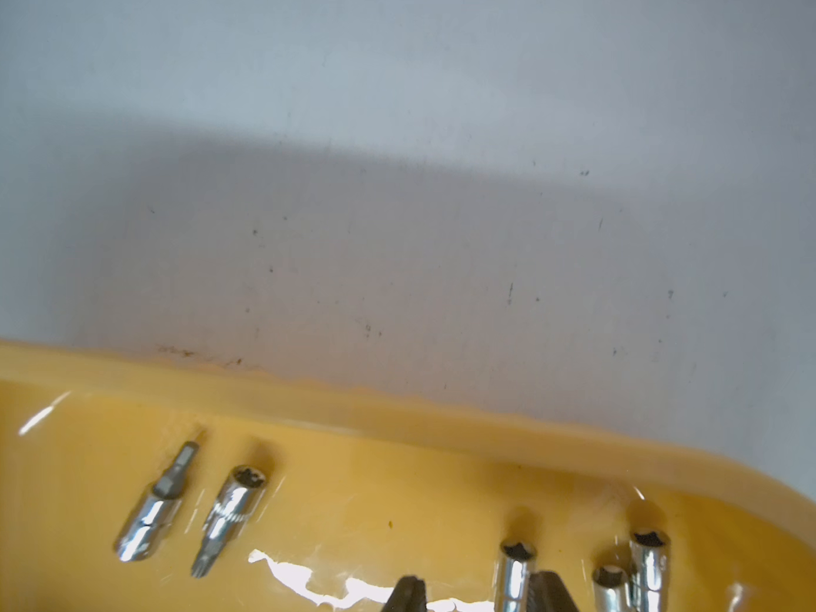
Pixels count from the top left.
<question>What advance is still needed to bring the fingertips level with the shallow yellow plastic storage box near column 17, row 444?</question>
<answer>4.4 centimetres</answer>
<question>Need to align with the shallow yellow plastic storage box near column 17, row 444: what's my horizontal and vertical correction?</question>
<answer>left: 14.7 centimetres, up: 0.4 centimetres</answer>
